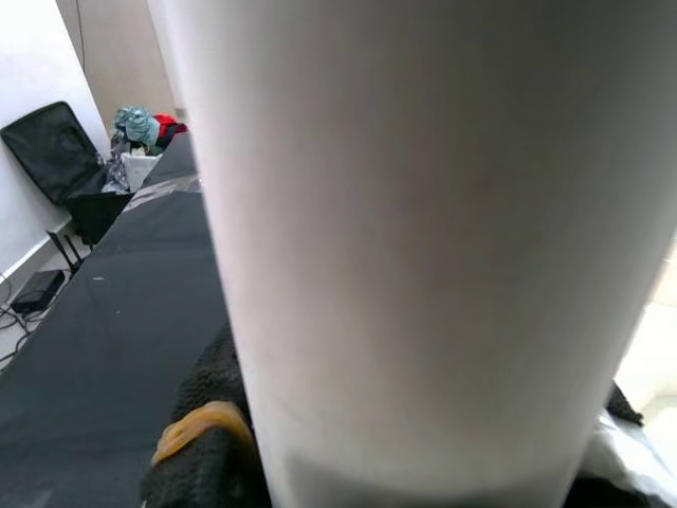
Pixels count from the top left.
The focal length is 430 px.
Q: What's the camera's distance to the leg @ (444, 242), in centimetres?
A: Maybe 4.3 centimetres.
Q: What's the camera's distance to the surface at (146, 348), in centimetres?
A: Maybe 29.8 centimetres.
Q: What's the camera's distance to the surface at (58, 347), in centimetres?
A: Maybe 30.6 centimetres.
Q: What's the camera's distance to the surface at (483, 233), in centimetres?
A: Maybe 4.2 centimetres.
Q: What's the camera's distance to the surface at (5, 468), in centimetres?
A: Maybe 23.2 centimetres.
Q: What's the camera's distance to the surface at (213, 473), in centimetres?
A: Maybe 6.1 centimetres.
